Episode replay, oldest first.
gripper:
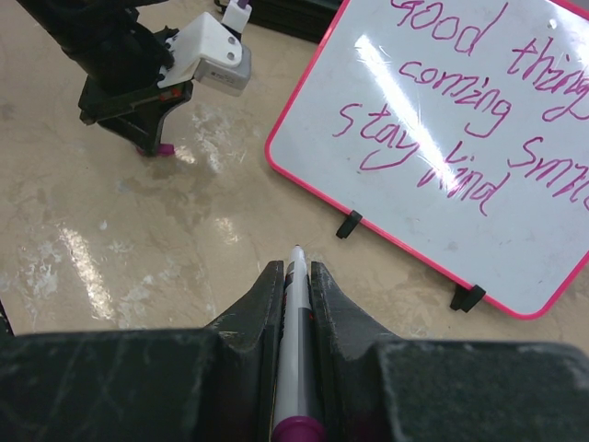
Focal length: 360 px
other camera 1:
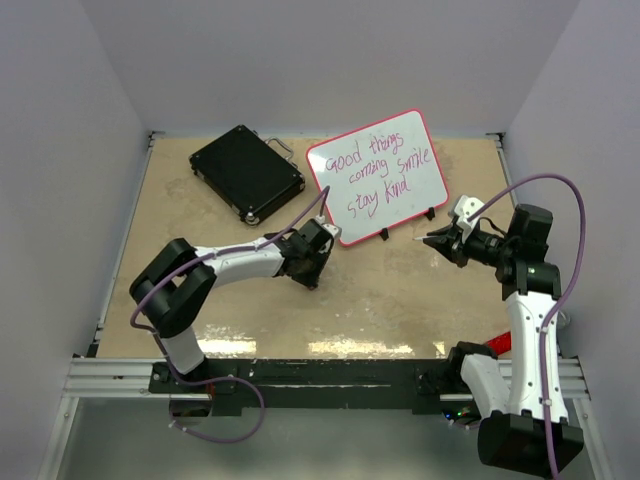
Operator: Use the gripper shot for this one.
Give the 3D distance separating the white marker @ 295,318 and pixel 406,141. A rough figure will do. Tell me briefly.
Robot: Looks like 32 cm.
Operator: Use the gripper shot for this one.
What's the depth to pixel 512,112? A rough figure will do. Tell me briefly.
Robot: Estimated at 36 cm.
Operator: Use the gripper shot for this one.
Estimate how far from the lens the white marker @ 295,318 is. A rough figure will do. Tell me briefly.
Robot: Roughly 11 cm from the viewpoint.
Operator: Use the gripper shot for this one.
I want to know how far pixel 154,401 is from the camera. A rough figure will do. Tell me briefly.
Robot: Around 3 cm.
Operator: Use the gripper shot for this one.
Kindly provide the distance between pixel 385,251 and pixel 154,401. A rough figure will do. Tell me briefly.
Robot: Just about 40 cm.
